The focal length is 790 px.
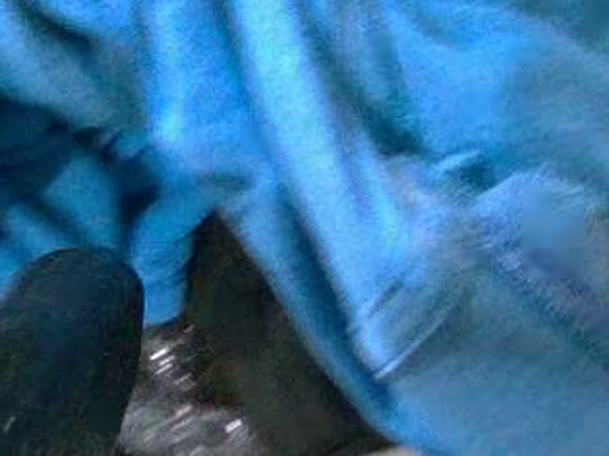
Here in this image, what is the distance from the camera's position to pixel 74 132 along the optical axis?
0.135 meters

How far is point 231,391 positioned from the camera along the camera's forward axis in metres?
0.161

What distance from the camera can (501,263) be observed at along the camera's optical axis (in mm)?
103

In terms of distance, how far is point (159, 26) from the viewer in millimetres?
113

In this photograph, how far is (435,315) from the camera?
10.4 centimetres

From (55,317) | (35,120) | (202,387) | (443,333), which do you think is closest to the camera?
(55,317)

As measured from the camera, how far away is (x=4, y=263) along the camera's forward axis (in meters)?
0.140

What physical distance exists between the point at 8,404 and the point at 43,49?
66 mm

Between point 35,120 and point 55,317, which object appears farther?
point 35,120

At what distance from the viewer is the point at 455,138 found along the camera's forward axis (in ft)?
0.369

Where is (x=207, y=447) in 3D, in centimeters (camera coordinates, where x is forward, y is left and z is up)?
(16.2, 2.0, -4.5)

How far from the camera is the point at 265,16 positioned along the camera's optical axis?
4.35 inches

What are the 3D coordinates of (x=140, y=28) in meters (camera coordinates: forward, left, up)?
(0.116, 0.024, 0.029)

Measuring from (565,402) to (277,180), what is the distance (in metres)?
0.053

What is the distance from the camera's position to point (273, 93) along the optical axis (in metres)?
0.109

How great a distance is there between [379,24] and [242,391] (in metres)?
0.080

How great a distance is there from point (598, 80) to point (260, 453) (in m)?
0.095

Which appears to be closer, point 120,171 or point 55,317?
point 55,317

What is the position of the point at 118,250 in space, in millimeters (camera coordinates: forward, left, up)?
(151, 35, -4)

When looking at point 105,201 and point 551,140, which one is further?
point 105,201

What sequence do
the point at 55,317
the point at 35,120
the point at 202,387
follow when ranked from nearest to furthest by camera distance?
the point at 55,317
the point at 35,120
the point at 202,387

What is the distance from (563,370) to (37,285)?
70 millimetres
